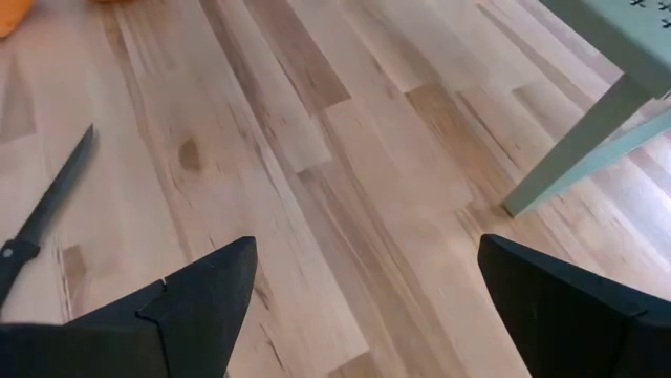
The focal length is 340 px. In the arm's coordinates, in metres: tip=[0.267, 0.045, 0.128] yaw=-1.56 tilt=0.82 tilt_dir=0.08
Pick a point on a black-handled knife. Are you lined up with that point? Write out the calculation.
Black-handled knife: pixel (19, 251)
Where the gripper would land if lowered vertically: (374, 306)
Error right in the picture ≈ -0.260 m
Error up in the picture ≈ 0.037 m
Picture right, in the arm's axes = (cos(yaw), sin(yaw)) = (cos(-1.56), sin(-1.56)) = (0.011, -1.000)
Picture up, in the arm's axes = (-sin(yaw), cos(yaw)) = (1.000, 0.011)
Move = error right × picture right + error up × picture up = -0.260 × (0.011, -1.000) + 0.037 × (1.000, 0.011) = (0.034, 0.260) m
Goal = tip + move = (0.267, 0.045) + (0.034, 0.260) = (0.301, 0.305) m
Distance to move = √(0.034² + 0.260²) = 0.262 m
Lined up (within 0.02 m)? 0.262 ≥ 0.02, so no
